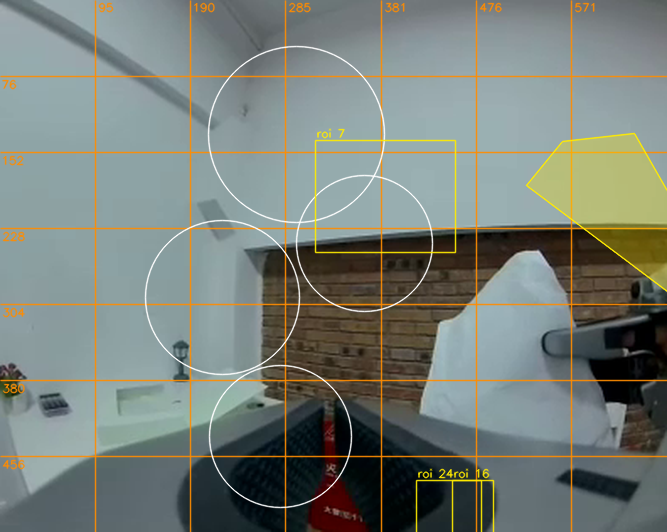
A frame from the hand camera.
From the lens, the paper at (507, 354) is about 22.7 centimetres away.
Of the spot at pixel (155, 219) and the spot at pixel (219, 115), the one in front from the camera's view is the spot at pixel (155, 219).
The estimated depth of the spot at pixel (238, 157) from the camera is 134.4 centimetres.
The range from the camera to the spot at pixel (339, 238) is 115.2 centimetres.
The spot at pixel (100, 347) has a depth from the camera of 72.8 centimetres.
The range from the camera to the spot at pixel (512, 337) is 23.3 centimetres.
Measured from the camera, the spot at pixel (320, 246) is 134.7 centimetres away.
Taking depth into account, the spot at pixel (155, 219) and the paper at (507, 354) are 130.1 centimetres apart.
